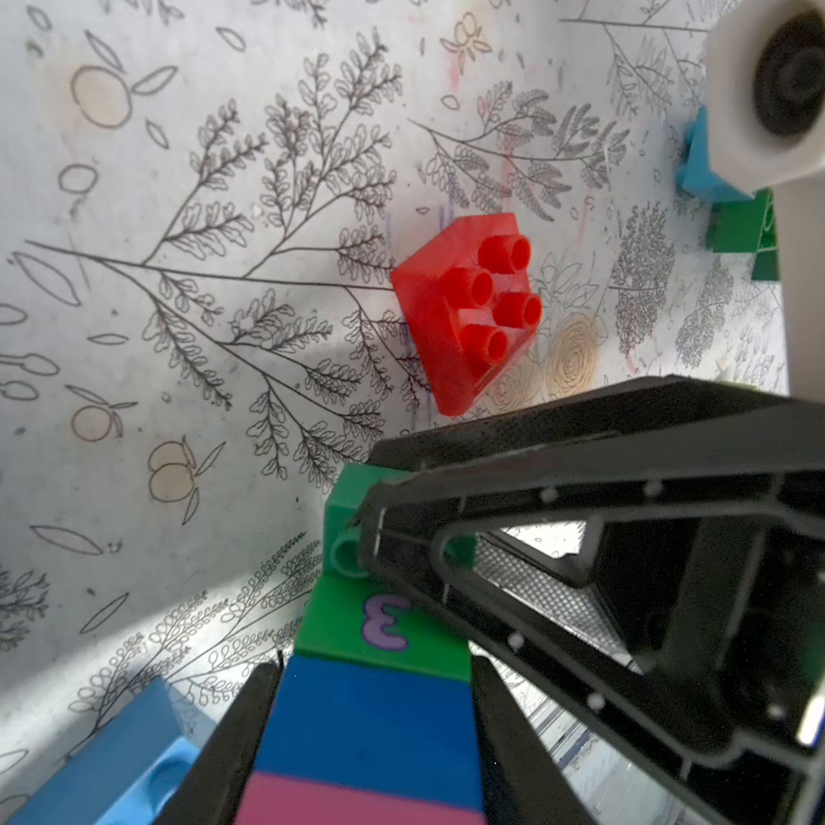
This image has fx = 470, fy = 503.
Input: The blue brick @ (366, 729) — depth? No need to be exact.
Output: The camera is 0.07 meters from the blue brick @ (366, 729).
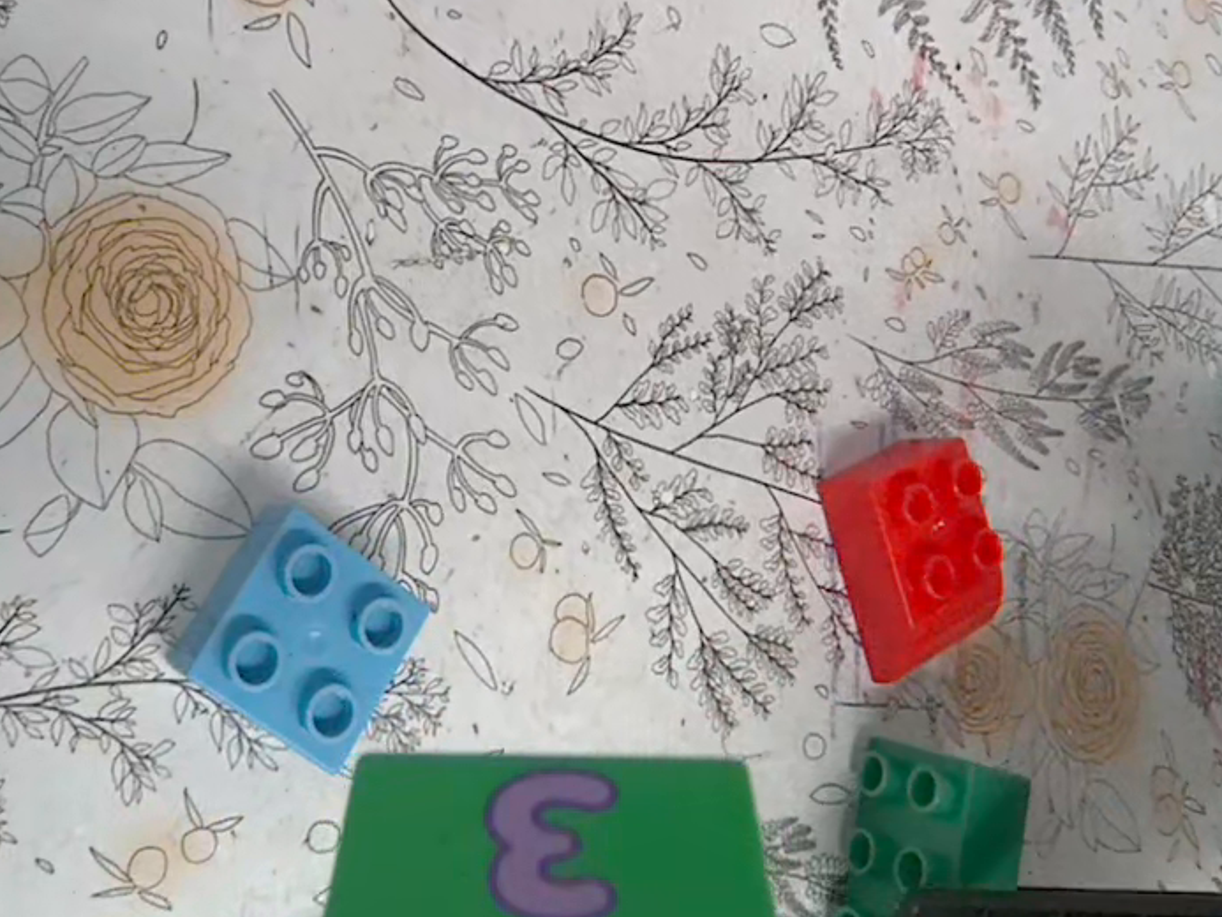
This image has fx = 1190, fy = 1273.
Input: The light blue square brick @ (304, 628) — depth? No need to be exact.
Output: The camera is 0.21 meters from the light blue square brick @ (304, 628).
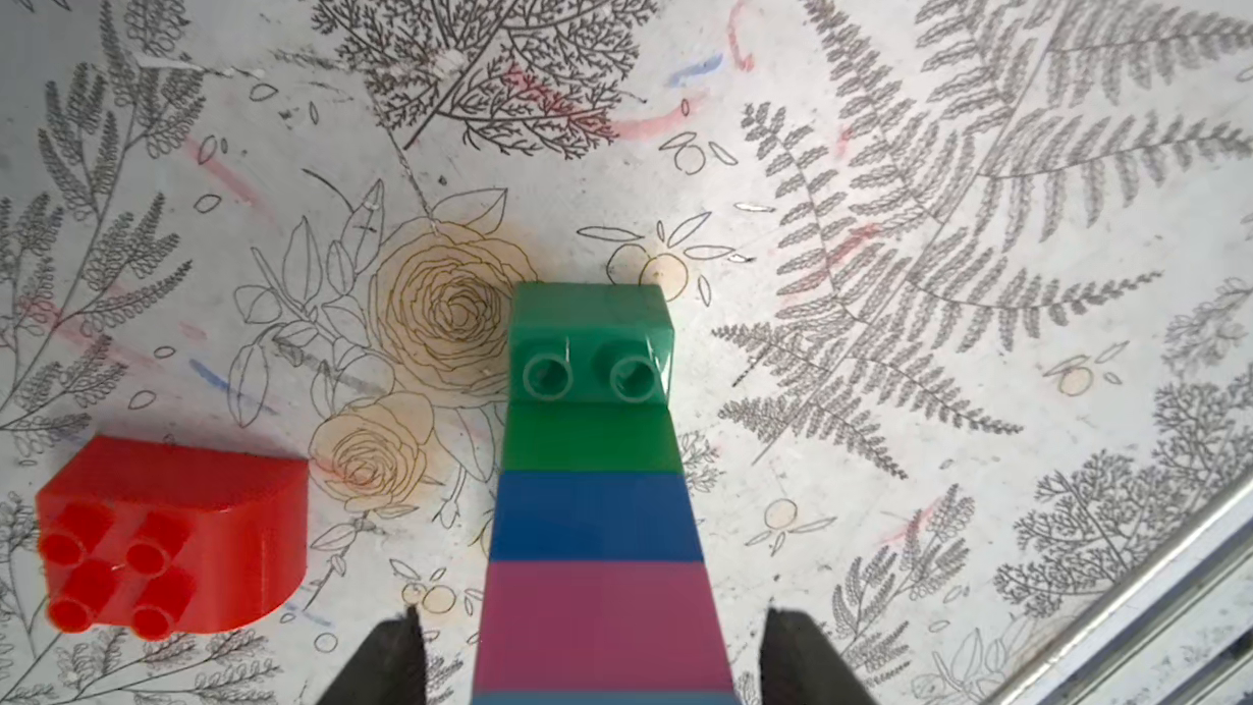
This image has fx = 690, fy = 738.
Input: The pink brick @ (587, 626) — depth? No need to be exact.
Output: The camera is 0.09 meters from the pink brick @ (587, 626).
